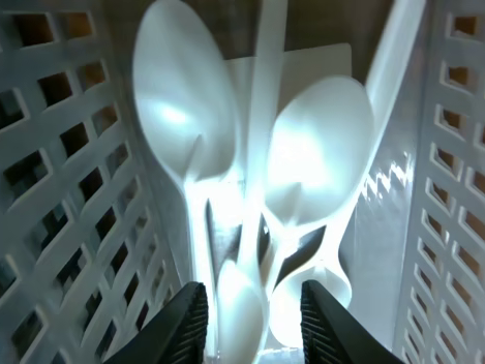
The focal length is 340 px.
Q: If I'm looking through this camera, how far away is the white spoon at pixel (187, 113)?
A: 4.2 in.
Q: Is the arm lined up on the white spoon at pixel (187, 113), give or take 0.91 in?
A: Nope.
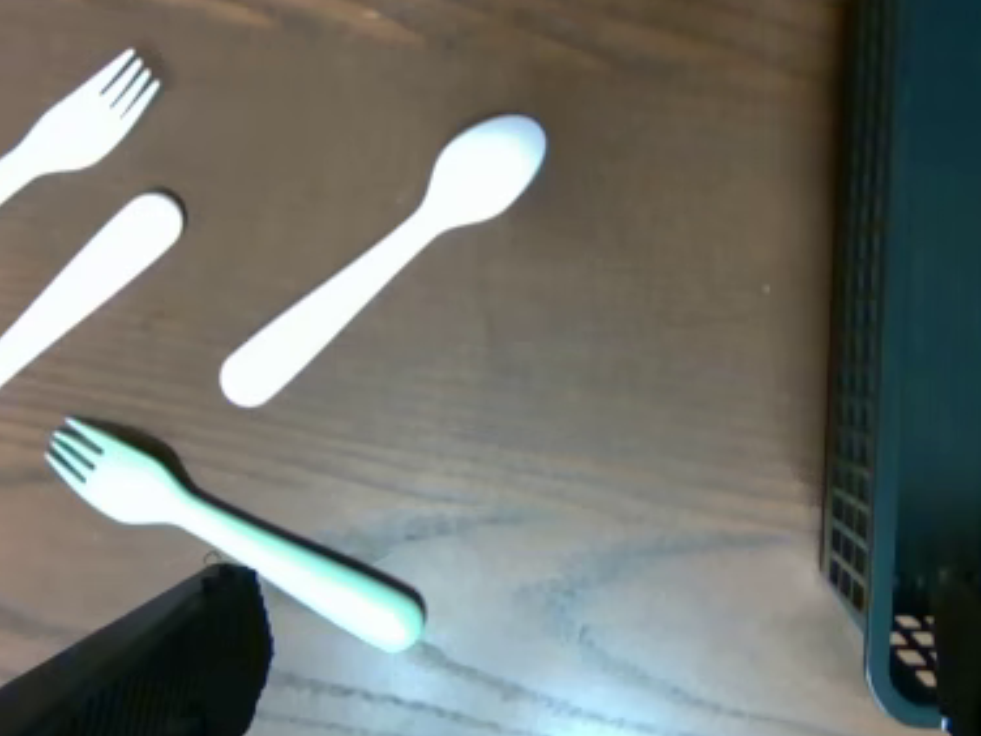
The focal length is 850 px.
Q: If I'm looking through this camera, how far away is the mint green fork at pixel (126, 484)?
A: 12.5 in.
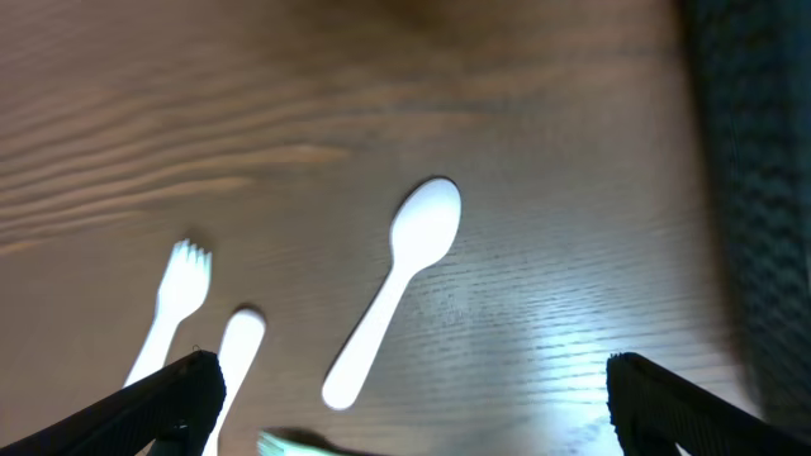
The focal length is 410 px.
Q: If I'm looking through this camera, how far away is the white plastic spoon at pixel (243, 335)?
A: 10.2 in.
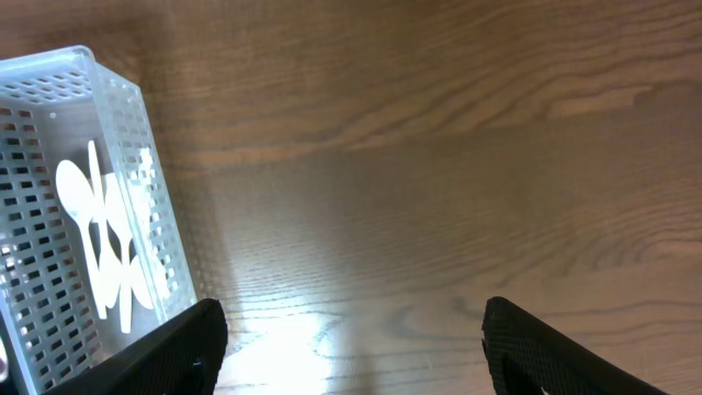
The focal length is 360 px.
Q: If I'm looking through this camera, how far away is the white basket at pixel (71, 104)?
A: 13.8 in.
